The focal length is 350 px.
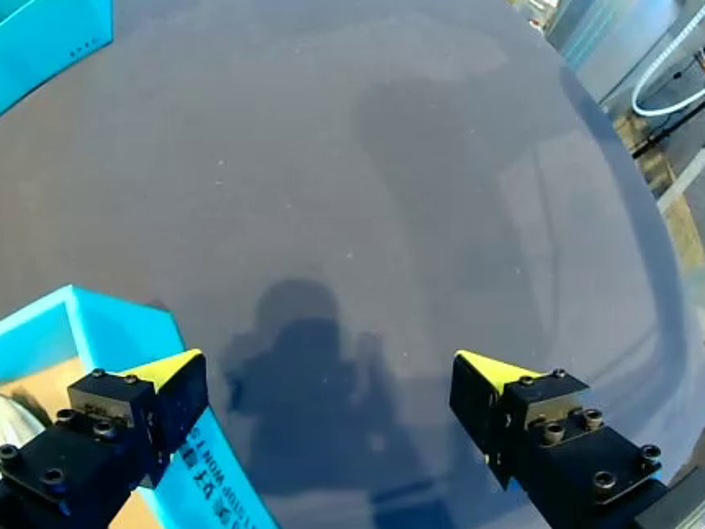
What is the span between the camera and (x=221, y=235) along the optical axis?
0.299m

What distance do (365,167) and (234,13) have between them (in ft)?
0.989

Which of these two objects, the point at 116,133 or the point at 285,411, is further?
the point at 116,133

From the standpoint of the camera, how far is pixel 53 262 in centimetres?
26.8

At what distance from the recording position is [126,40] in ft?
1.105

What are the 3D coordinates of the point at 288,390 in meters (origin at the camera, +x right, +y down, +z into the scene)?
(-0.052, 0.108, 0.278)

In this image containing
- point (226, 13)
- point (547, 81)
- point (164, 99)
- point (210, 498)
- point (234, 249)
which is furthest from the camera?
point (547, 81)

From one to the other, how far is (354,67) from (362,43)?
0.048m

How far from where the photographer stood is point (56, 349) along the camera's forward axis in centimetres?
20.4

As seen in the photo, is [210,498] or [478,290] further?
[478,290]

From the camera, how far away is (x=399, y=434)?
0.280m

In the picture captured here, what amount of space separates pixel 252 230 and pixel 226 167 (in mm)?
71

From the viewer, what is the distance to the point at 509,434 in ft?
0.238

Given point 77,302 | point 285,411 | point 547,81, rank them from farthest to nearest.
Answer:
point 547,81 → point 285,411 → point 77,302

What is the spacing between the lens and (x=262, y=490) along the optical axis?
0.254 meters

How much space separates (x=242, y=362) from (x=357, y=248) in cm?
14.3

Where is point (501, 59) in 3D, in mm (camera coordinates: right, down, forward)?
(216, -279, 393)

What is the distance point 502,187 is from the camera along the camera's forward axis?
13.54 inches

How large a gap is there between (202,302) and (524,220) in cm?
33.1

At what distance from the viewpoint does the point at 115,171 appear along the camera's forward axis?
29.8cm

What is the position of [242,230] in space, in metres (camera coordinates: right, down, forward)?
(-0.099, -0.030, 0.302)

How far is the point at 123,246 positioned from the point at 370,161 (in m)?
0.261
